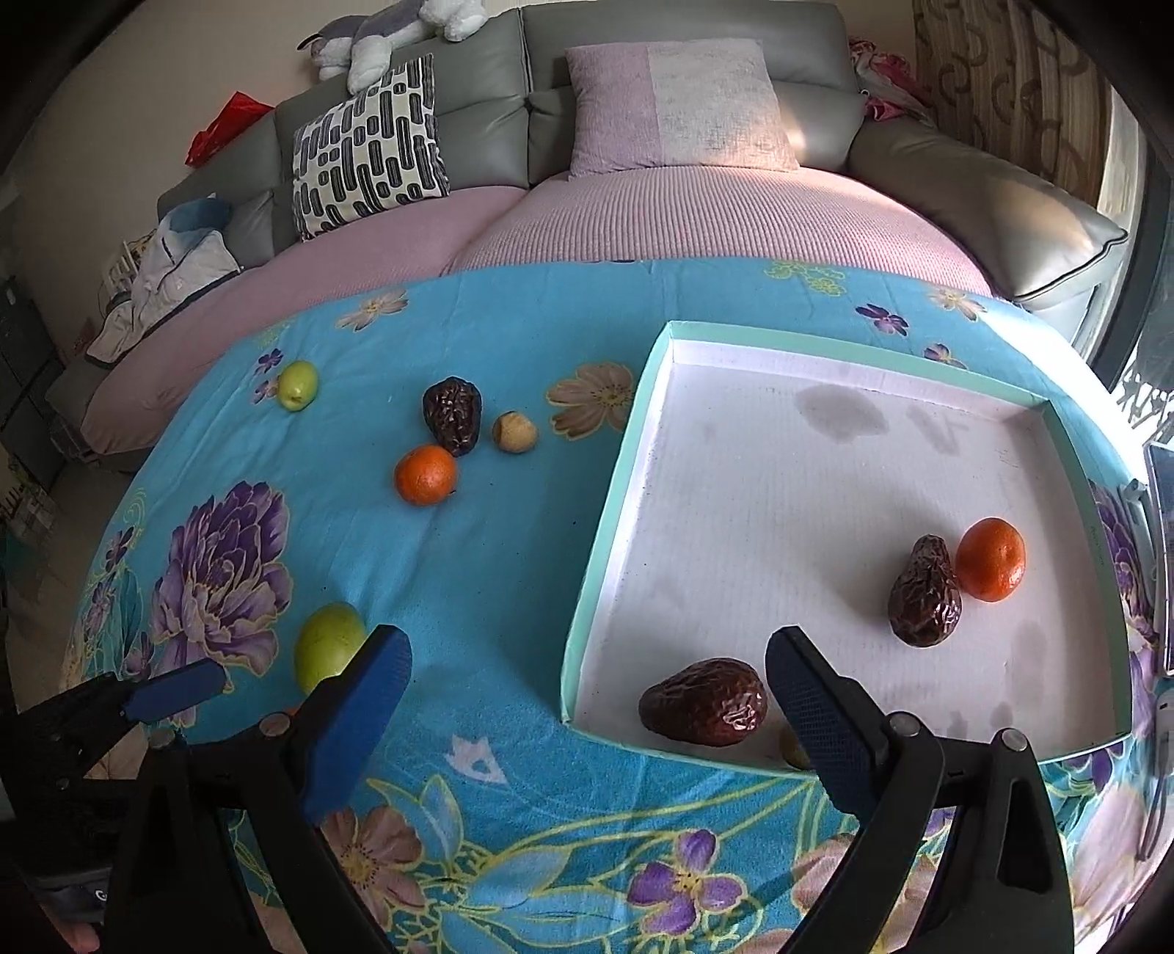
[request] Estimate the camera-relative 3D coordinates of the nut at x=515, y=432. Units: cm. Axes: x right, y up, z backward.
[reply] (-3.8, 4.0, -24.6)
